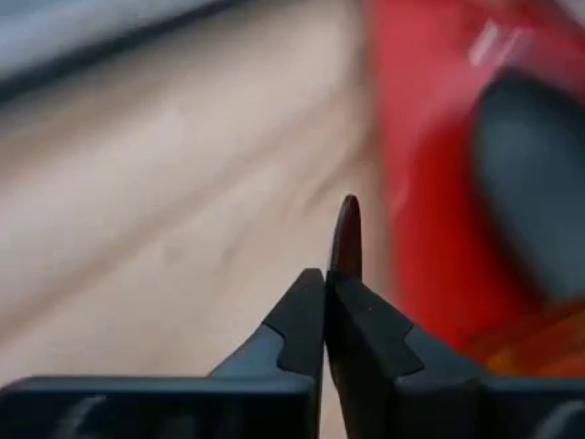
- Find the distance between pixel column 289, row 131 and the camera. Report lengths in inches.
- 11.1 in
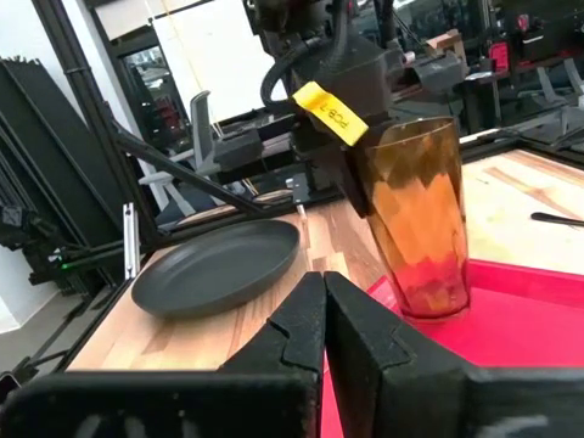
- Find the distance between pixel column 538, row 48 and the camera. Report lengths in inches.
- 80.1 in
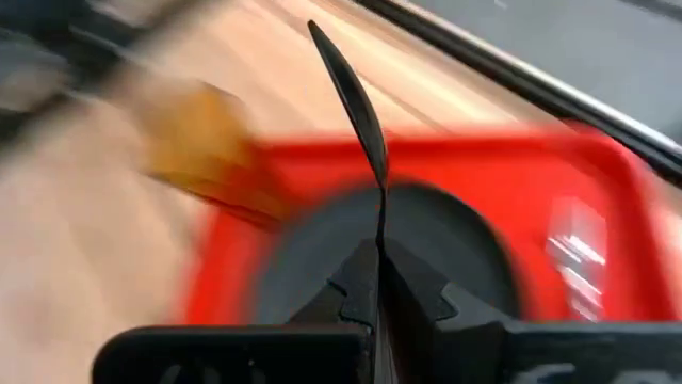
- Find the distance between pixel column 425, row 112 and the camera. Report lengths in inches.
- 17.2 in
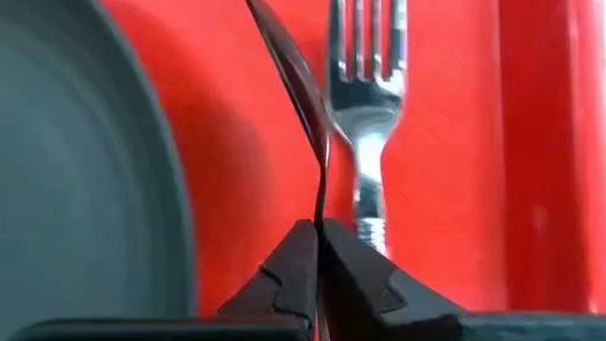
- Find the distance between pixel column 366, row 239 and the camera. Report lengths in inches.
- 5.2 in
